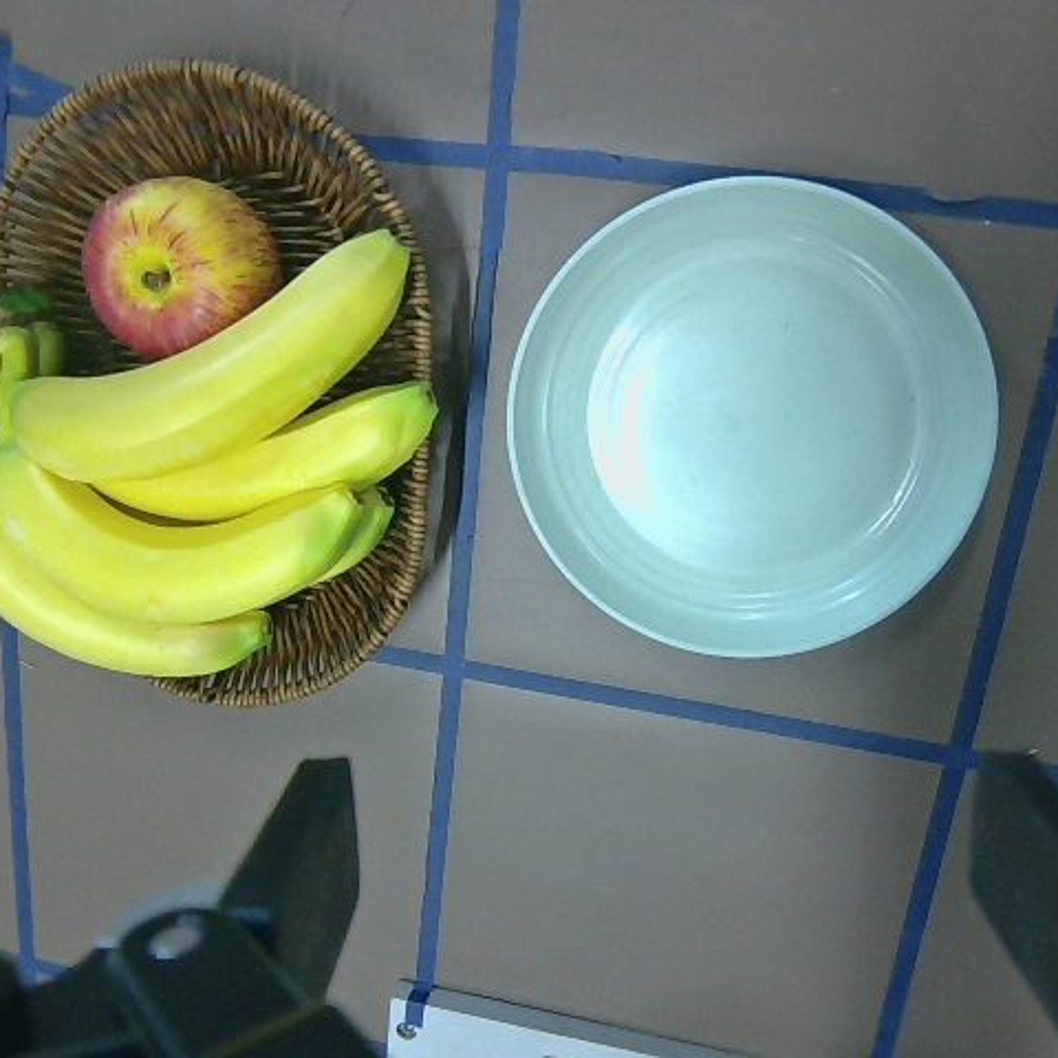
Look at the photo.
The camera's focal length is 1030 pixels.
Q1. Is the plate's width under 300 millimetres? Return a boolean.
A1. True

